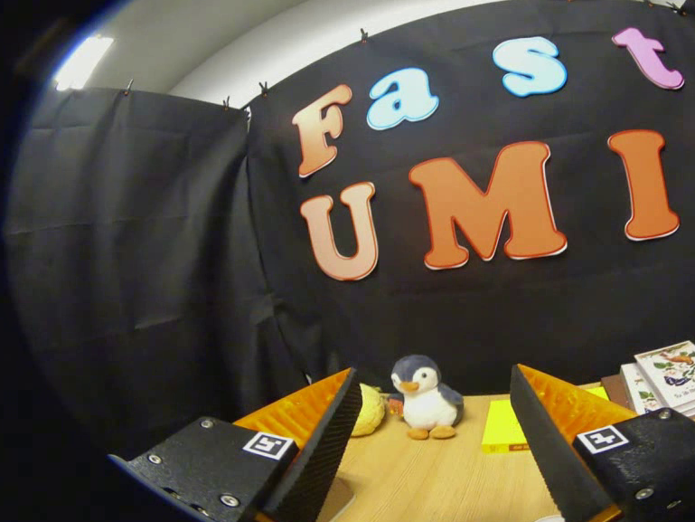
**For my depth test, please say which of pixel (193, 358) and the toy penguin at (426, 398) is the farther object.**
pixel (193, 358)

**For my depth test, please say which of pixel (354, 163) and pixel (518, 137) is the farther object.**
pixel (354, 163)

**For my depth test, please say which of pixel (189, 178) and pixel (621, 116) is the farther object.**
pixel (189, 178)

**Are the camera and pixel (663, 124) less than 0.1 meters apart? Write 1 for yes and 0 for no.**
0

